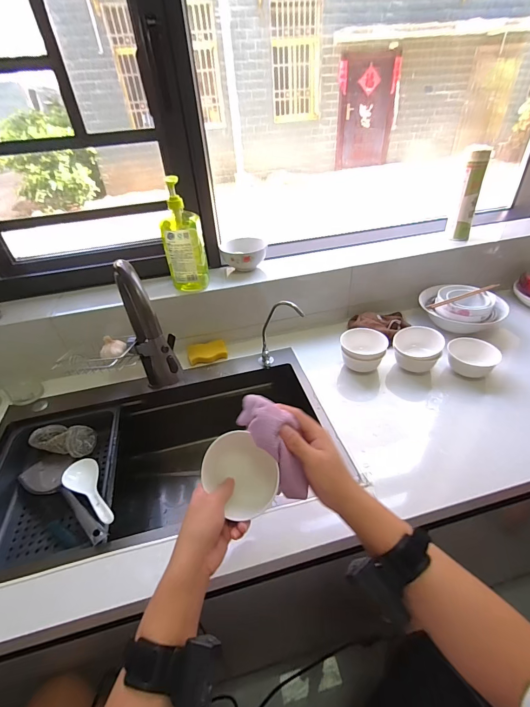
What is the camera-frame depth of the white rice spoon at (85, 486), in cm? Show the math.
Edges: (63, 473), (113, 520)
True size parallel to the image plane ~ 14.2 cm
Size in pixels = sqrt((113 - 63)**2 + (520 - 473)**2) = 69 px
Focal length ~ 330 px
Distance from the camera = focal length * true size / size in pixels = 330 * 14.2 / 69 = 67.9 cm
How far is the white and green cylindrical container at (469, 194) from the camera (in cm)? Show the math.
Edges: (482, 147), (456, 241)
True size parallel to the image plane ~ 30.0 cm
Size in pixels = sqrt((482 - 456)**2 + (241 - 147)**2) = 98 px
Distance from the camera = focal length * true size / size in pixels = 330 * 30.0 / 98 = 101.0 cm
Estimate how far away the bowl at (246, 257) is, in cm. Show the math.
Edges: (220, 254), (266, 254)
True size parallel to the image plane ~ 13.5 cm
Size in pixels = 266 - 220 = 46 px
Distance from the camera = focal length * true size / size in pixels = 330 * 13.5 / 46 = 96.8 cm
